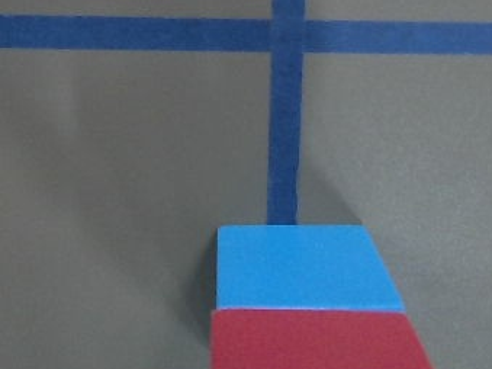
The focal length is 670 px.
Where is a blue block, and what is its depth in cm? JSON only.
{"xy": [298, 266], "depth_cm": 19.1}
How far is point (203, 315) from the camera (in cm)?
22.4
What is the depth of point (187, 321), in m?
0.22
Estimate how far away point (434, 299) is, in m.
0.23
